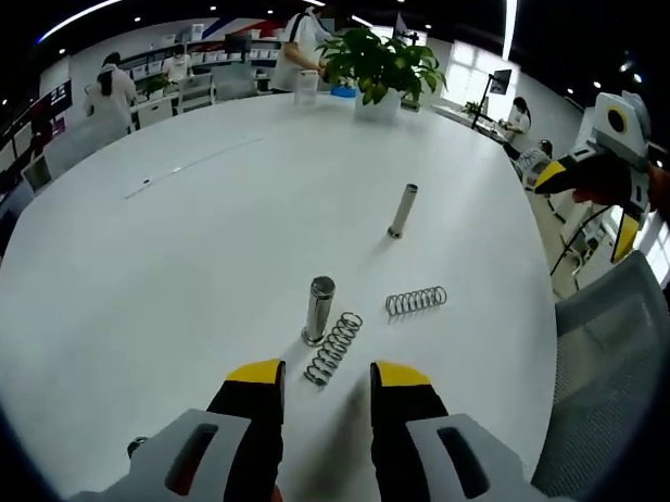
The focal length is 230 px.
Which has the larger depth value, the surface at (349, 279) or the surface at (479, 153)?
The surface at (479, 153).
Distance of the surface at (306, 378) from camera < 3 inches?
No.
Tell which is farther away: the surface at (438, 198) or the surface at (294, 439).
The surface at (438, 198).
